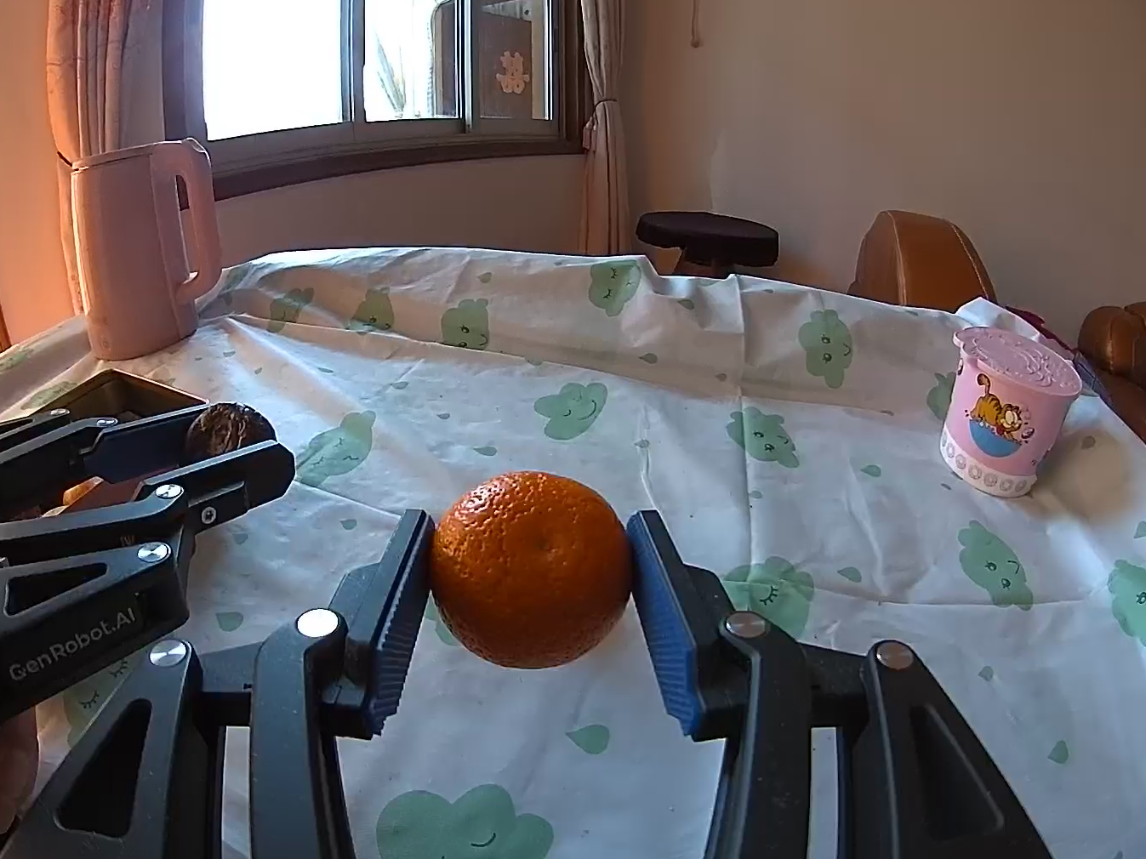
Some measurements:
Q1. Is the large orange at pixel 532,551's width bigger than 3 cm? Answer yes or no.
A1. Yes

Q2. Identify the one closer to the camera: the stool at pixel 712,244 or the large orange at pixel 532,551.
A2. The large orange

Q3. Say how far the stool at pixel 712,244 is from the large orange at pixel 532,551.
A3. Approximately 78.6 in

